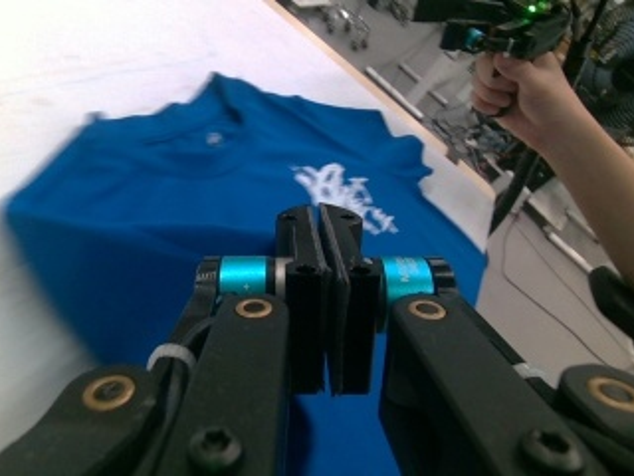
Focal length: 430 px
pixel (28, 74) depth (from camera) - 23.3cm
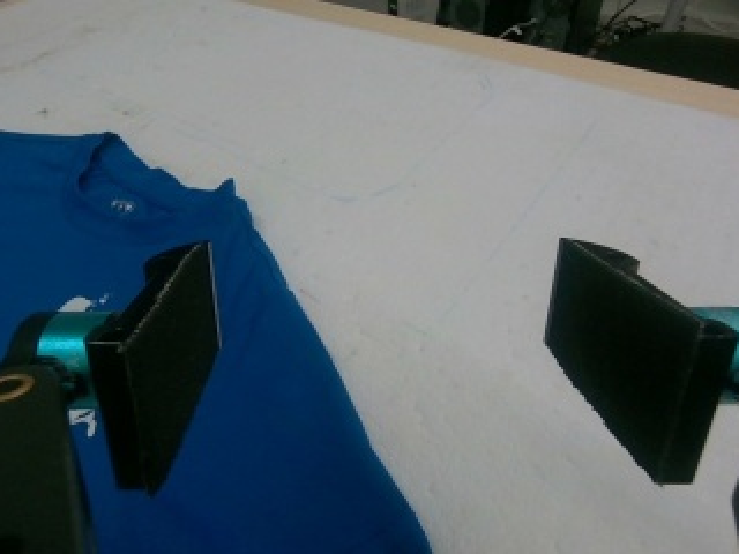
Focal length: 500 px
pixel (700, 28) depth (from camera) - 181.4cm
